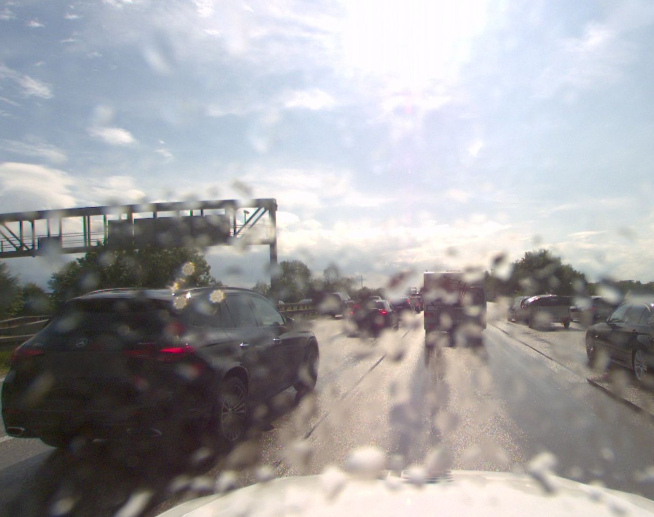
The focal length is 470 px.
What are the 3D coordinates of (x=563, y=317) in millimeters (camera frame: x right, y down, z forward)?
(10040, 2444, 18389)

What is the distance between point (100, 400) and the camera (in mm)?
3957

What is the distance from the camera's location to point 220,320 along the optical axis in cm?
522

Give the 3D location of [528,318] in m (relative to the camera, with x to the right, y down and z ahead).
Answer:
(9.98, 2.90, 21.70)

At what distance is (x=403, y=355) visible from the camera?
38.3 feet

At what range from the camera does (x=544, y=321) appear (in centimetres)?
1854

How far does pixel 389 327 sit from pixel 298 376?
1146 cm

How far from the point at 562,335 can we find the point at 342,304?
61.3 feet

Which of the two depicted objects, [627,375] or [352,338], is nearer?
[627,375]

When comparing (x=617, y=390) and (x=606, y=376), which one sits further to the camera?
(x=606, y=376)

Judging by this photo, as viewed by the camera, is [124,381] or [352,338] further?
[352,338]

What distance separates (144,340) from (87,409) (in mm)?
657

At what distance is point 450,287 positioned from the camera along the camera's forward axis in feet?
50.6

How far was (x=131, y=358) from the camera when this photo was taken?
157 inches

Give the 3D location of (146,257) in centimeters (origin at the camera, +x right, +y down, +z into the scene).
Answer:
(-1986, 18, 5807)

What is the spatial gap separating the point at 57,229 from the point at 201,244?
11.3 metres

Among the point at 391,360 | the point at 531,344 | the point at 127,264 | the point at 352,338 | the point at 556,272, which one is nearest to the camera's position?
the point at 391,360

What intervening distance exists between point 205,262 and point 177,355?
61.1 m

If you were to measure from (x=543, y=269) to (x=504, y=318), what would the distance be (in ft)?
158

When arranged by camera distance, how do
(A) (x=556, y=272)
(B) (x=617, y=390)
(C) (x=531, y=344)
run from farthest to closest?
1. (A) (x=556, y=272)
2. (C) (x=531, y=344)
3. (B) (x=617, y=390)

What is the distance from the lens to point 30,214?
3618 cm

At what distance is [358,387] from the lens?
7.63m

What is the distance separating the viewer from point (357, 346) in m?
14.2
